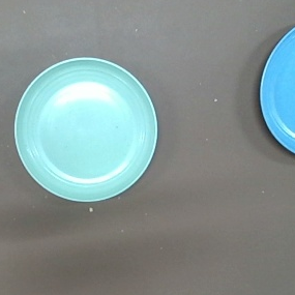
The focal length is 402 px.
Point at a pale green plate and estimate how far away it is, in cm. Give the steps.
Position in the image: (85, 129)
Opposite edges: (86, 58), (86, 202)
Size in pixels = 202 - 58 = 144 px
Real size ≈ 20.0 cm
Distance = focal length * real size / size in pixels = 402 * 20.0 / 144 = 55.8 cm
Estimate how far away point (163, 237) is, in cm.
61.5
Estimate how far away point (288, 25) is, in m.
0.548
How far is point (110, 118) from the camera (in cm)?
56.9
